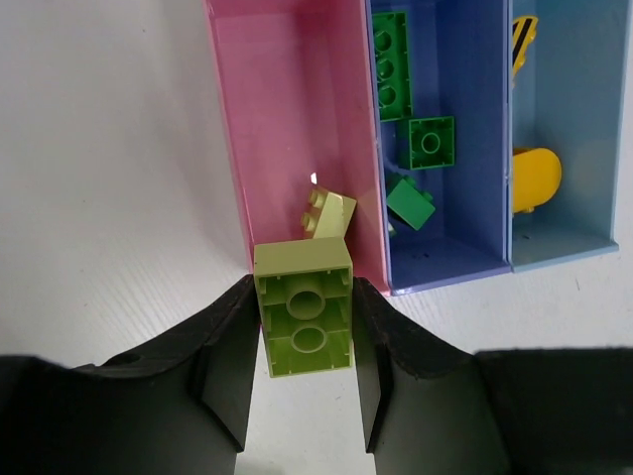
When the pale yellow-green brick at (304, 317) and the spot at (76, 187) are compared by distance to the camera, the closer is the pale yellow-green brick at (304, 317).
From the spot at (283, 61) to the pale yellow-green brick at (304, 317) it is 17.8 cm.
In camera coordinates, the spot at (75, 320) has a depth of 26.0 cm.
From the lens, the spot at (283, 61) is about 24.6 cm away.
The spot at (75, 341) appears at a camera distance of 26.3 cm.
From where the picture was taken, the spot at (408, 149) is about 25.2 cm away.
